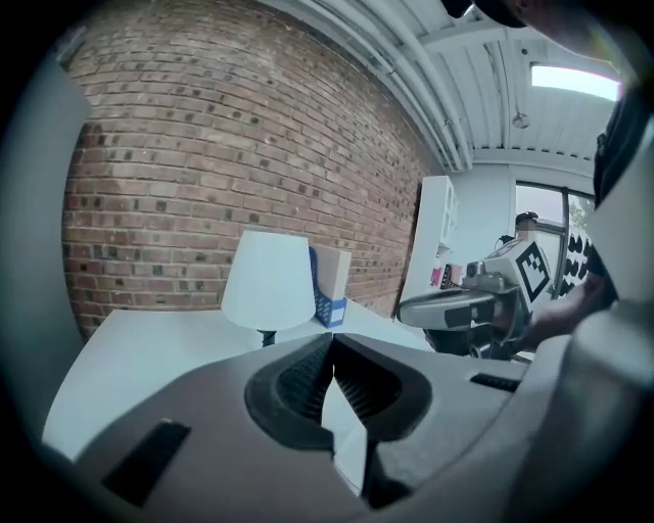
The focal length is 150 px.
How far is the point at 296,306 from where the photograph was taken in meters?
0.29

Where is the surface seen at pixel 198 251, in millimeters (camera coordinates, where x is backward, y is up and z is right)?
(-482, 20, -497)

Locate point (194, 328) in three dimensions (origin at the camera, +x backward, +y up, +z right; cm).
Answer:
(-40.8, -24.9, -47.1)

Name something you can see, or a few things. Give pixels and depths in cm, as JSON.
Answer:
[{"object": "lamp", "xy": [268, 282], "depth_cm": 26.6}]

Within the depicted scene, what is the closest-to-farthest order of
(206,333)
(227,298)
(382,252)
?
(227,298) < (206,333) < (382,252)

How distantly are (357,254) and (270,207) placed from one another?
2.053ft

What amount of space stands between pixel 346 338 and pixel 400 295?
174.9 centimetres

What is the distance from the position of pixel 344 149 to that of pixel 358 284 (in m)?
0.89

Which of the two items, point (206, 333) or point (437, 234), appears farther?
point (437, 234)

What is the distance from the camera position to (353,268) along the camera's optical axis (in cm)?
102.6

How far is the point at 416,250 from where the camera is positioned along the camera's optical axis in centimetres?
140.1

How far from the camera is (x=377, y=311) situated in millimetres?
1364

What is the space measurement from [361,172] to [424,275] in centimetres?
109.0

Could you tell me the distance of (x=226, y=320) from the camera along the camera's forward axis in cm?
50.9

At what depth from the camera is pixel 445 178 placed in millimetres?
1175

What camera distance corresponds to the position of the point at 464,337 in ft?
0.45

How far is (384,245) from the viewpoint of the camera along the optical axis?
1213 millimetres

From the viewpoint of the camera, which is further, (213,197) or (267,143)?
(267,143)
